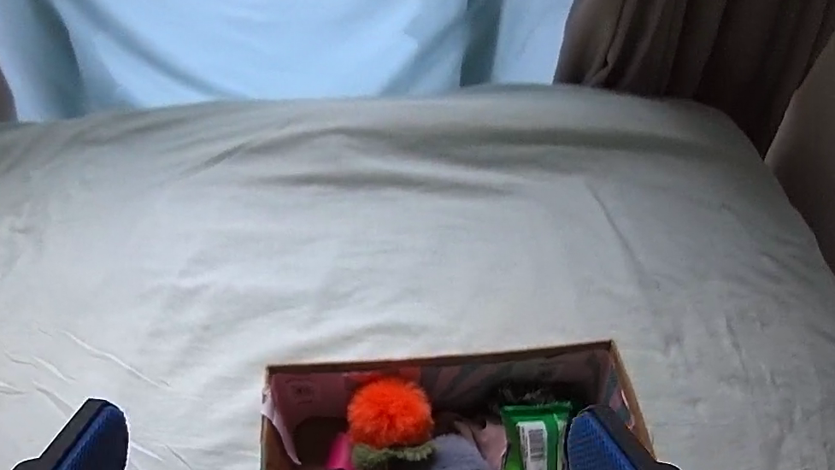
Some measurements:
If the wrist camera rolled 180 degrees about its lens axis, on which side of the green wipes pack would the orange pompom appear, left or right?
Right.

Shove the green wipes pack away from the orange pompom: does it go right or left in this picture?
Right.

